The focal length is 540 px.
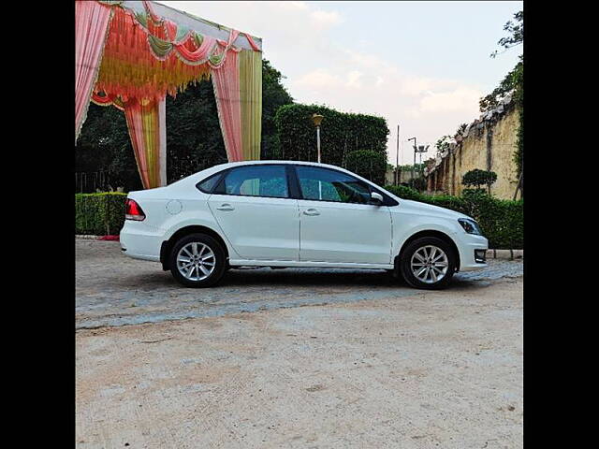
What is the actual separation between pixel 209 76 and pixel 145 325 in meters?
8.05

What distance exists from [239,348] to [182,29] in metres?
7.88

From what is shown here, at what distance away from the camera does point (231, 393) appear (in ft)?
9.77

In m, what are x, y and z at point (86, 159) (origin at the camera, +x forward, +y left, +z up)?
(23.83, 9.41, 2.87)

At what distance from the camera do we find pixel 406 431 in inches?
97.0

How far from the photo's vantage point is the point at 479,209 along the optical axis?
32.9 ft

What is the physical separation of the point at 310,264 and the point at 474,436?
4.12 meters

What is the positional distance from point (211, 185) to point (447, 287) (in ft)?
10.5

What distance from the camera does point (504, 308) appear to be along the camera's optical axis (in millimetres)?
5465

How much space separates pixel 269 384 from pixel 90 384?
103 cm

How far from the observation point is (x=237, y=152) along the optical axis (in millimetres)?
11281

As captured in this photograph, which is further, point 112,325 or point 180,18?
point 180,18

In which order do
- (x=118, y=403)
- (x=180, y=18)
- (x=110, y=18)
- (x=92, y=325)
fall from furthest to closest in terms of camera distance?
(x=180, y=18) → (x=110, y=18) → (x=92, y=325) → (x=118, y=403)

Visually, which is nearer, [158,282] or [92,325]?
[92,325]

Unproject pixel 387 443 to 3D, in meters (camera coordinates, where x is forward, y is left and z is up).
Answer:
(2.34, -0.38, -0.95)

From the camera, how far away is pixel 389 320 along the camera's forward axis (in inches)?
191

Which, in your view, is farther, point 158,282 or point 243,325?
point 158,282

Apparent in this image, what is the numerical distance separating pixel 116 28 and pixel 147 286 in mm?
5192

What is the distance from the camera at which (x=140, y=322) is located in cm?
473

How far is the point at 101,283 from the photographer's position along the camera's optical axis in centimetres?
681

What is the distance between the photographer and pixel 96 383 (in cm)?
314

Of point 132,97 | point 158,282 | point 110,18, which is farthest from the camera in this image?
point 132,97

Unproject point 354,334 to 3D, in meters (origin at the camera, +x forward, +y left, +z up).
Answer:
(4.32, -0.44, -0.88)
